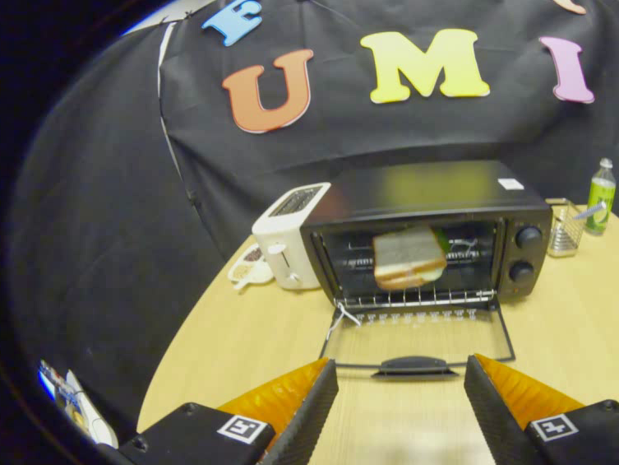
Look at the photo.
Query: how much deeper in the frame is the small dish near (249, 267) than the white slot toaster near (288, 234)
Round it.
Result: 18 cm
Query: Let me know the depth of the dark handle near (412, 365). Round it.
Result: 27 cm
Query: What's the camera's distance to the green bottle near (599, 196)? Round it.
Result: 31 cm
